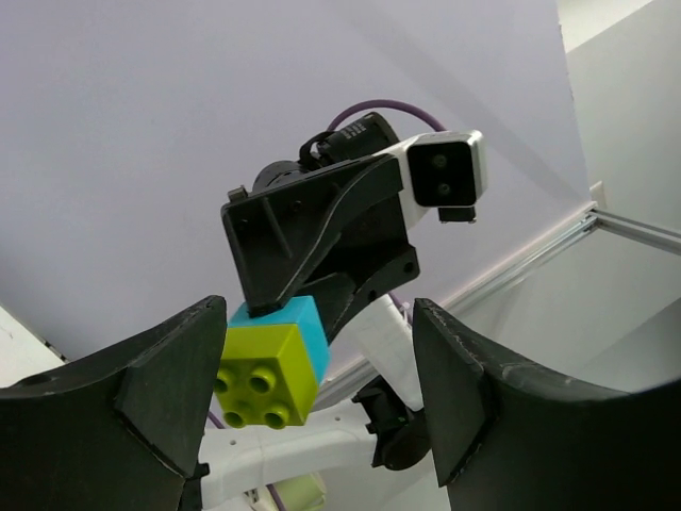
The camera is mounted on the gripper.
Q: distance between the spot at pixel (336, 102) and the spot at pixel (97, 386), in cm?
61.7
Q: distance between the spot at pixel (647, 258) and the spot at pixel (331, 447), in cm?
108.9
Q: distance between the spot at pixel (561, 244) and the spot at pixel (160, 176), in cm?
77.2
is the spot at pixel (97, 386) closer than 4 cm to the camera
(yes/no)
no
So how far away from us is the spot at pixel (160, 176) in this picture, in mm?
589
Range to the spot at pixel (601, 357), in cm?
129.3
